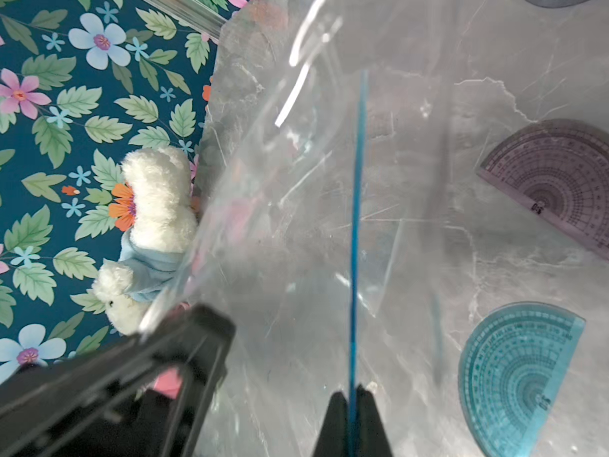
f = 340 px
[request] How long is the blue protractor near (x=519, y=349), as best you can tell? Tell me briefly.
[reply] The actual length of the blue protractor near (x=519, y=349) is close to 92 millimetres.
[request] How far is the blue protractor near (x=519, y=349) from where the picture was taken? Tell me briefly.
[reply] Measured from the camera, the blue protractor near (x=519, y=349) is 205 millimetres away.
